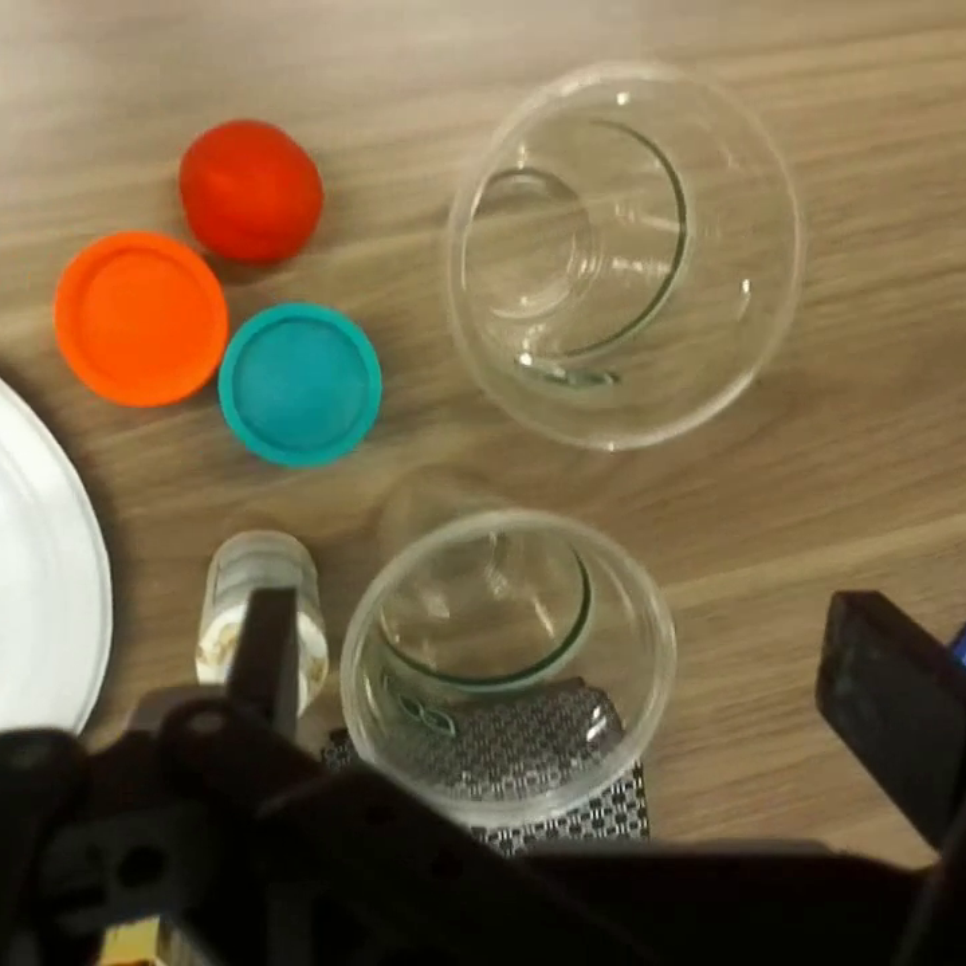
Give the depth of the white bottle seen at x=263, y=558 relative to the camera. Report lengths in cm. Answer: The camera is 34.1 cm from the white bottle seen at x=263, y=558.
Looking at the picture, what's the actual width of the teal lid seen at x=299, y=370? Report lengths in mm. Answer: Maybe 50 mm.
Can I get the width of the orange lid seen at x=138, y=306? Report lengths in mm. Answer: That'd be about 50 mm.
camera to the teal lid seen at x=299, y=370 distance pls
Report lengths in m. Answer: Estimated at 0.309 m.
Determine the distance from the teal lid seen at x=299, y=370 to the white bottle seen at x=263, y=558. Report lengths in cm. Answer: Approximately 7.1 cm.
